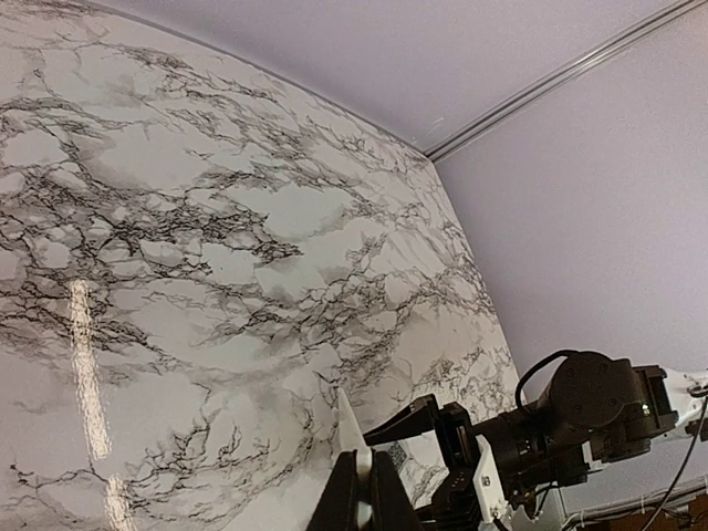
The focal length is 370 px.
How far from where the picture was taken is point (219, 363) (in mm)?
278

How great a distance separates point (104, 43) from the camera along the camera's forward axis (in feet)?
0.961

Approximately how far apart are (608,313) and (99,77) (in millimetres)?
954

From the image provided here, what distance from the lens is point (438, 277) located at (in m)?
0.652

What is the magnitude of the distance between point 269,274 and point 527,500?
605mm

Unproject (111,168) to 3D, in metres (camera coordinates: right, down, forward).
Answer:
(-0.215, -0.090, 0.263)

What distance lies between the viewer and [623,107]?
0.672 metres

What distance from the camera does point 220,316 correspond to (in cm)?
29.8

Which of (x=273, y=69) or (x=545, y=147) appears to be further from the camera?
(x=545, y=147)

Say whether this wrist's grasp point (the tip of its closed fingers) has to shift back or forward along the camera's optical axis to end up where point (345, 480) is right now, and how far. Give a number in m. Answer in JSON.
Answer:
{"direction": "back", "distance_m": 0.018}

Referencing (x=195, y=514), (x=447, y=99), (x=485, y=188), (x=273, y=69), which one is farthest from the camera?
(x=485, y=188)

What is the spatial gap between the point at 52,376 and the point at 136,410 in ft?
0.206

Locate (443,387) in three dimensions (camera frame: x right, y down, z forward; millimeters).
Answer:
(118, 164, 512)

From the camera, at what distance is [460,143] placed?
3.032ft

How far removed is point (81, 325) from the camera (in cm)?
20.3

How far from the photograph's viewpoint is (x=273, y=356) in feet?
1.055

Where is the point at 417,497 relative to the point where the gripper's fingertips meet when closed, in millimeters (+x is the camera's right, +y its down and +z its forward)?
(64, 203, 279)

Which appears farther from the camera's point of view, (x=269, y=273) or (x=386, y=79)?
(x=386, y=79)

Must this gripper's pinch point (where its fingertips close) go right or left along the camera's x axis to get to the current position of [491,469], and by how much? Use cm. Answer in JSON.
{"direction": "right", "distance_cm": 9.1}

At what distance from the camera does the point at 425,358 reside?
0.507 meters

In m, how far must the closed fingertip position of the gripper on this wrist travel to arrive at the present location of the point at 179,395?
0.202

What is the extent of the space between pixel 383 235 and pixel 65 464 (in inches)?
19.42

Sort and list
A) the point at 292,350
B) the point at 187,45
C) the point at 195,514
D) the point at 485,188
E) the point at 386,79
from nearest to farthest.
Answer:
1. the point at 195,514
2. the point at 292,350
3. the point at 187,45
4. the point at 386,79
5. the point at 485,188

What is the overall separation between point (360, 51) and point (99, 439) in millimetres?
651

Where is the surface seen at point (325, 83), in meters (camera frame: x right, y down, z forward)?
(-0.064, -0.346, 0.621)

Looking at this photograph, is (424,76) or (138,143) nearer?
(138,143)

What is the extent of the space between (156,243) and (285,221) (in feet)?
0.532
